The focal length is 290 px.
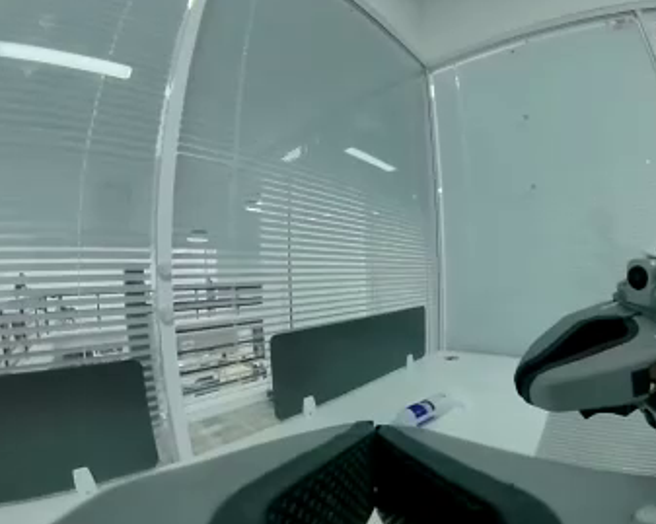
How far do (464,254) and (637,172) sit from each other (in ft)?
2.775

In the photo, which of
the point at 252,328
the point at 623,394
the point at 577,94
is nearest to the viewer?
the point at 623,394

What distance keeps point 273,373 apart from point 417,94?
148.8 centimetres

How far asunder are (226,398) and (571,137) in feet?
5.133

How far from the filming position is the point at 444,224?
1403mm

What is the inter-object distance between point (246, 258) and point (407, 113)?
3.564ft

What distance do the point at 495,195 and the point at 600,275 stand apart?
0.581m

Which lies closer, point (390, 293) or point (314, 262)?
point (314, 262)

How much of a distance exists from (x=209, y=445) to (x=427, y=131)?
1610 mm

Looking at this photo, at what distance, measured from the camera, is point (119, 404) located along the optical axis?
476mm

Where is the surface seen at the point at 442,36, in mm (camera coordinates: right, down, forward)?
(612, -1320, 1394)

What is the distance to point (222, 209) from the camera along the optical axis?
0.710 meters

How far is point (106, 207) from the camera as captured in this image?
520 millimetres

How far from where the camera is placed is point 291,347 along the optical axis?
2.475 ft

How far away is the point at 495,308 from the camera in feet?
3.923

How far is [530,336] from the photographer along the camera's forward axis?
3.507 feet

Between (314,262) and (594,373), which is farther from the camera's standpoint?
(314,262)

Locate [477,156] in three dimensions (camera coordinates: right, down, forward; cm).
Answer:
(71.1, -52.4, 127.7)

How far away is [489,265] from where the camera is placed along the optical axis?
122.5cm

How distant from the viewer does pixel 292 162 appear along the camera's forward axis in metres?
0.859

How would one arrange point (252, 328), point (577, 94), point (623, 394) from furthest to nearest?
1. point (577, 94)
2. point (252, 328)
3. point (623, 394)

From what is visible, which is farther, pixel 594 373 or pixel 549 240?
pixel 549 240

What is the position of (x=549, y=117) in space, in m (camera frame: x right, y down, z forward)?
(0.954, -0.665, 1.019)
